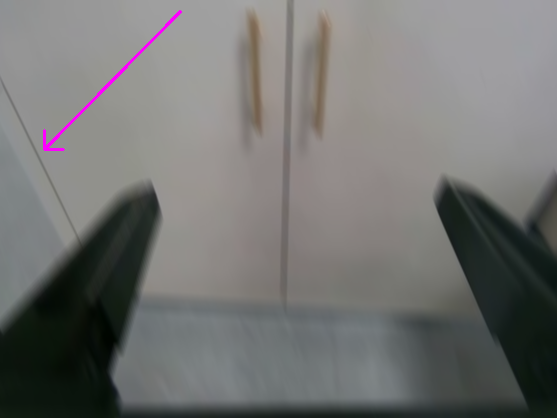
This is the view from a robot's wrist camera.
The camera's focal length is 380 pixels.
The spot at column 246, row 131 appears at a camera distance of 20.4 inches.
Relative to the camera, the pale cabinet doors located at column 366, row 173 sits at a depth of 22.0 inches.
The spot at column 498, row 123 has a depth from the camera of 19.5 inches.
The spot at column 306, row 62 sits 17.6 inches from the camera.
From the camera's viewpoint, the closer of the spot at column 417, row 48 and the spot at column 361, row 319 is the spot at column 417, row 48.
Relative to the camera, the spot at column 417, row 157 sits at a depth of 21.1 inches.
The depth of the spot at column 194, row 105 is 19.4 inches.
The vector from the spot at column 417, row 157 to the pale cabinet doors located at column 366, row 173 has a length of 2.9 inches.
